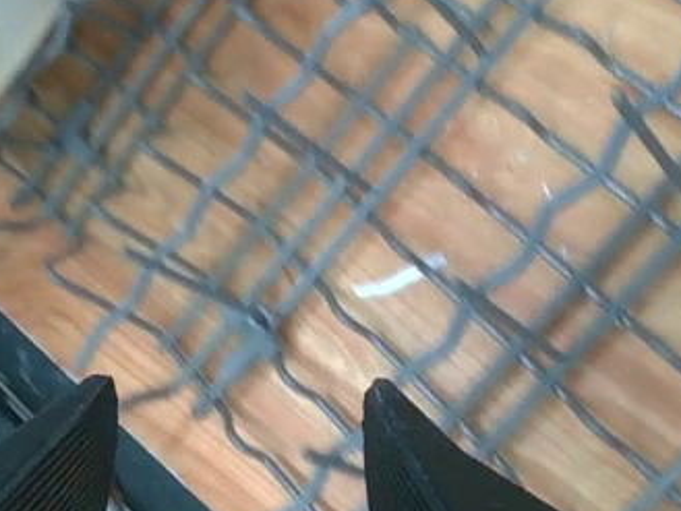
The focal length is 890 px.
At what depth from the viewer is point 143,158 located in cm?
36.2

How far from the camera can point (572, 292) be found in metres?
0.284

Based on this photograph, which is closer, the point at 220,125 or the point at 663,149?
the point at 663,149

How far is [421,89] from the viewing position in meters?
0.317

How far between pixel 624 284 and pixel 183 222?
166 millimetres

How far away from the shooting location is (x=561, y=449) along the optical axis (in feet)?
0.910

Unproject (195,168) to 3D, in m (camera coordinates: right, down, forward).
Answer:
(-0.058, -0.034, 0.351)

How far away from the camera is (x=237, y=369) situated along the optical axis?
32.8 cm

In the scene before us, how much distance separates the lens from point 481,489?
9.7 centimetres

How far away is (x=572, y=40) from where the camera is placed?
0.981 ft

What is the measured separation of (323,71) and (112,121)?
97mm

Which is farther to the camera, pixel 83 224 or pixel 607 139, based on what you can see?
pixel 83 224

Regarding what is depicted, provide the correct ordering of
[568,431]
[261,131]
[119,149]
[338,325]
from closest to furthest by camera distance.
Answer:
[568,431] < [338,325] < [261,131] < [119,149]

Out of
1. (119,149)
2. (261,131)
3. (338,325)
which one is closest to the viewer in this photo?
(338,325)

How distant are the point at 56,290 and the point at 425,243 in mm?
162

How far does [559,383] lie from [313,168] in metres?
0.117

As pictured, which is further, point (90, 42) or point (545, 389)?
point (90, 42)

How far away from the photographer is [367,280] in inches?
12.32

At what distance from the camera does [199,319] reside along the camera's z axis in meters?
0.338

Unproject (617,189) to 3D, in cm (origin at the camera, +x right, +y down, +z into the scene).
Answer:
(8.5, -2.0, 28.2)

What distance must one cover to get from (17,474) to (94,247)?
28.1 cm

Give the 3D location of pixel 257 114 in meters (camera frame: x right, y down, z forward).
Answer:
(-0.032, -0.054, 0.343)

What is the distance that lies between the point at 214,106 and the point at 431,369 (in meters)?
0.137
